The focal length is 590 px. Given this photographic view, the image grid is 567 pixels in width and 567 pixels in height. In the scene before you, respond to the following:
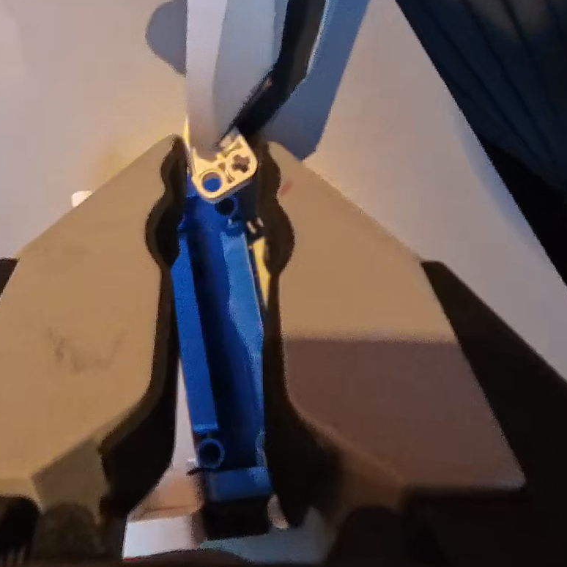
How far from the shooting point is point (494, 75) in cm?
32.3

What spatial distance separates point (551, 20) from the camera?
0.30 metres

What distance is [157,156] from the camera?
0.12 m

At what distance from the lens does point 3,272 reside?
0.291 feet

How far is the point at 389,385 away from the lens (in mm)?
79

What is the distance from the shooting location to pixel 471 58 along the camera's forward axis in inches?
12.69

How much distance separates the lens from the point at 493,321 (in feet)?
0.29
